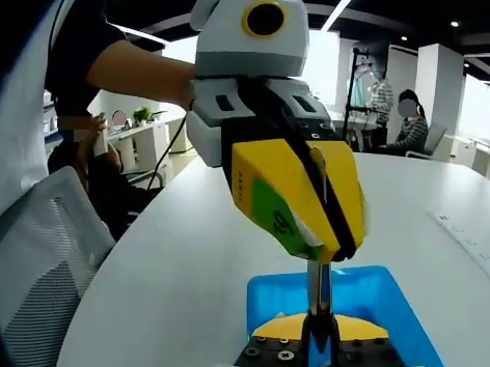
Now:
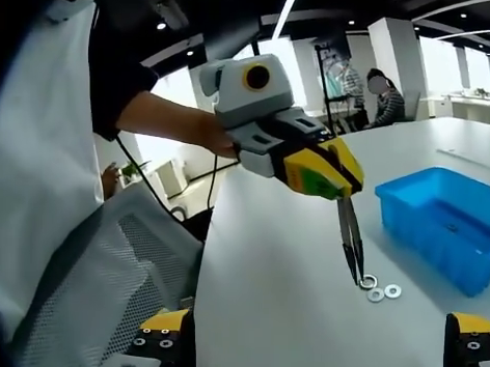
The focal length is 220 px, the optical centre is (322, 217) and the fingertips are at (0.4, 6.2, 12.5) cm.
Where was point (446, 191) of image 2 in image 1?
[383, 304]
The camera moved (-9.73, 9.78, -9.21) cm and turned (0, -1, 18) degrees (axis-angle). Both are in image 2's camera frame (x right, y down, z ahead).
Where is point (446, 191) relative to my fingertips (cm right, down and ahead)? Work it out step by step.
Same point in image 1: (383, 304)
Lens distortion: too large to triangulate
Estimated depth ≈ 27.8 cm
Right of the camera ≈ 17.9 cm
Down from the camera ≈ -3.7 cm
From the fingertips = (right, down, depth) - fingertips = (17.9, -3.7, 27.8) - (0.4, 6.2, 12.5) = (17.5, -9.9, 15.3) cm
Is that point where the fingertips would close? no
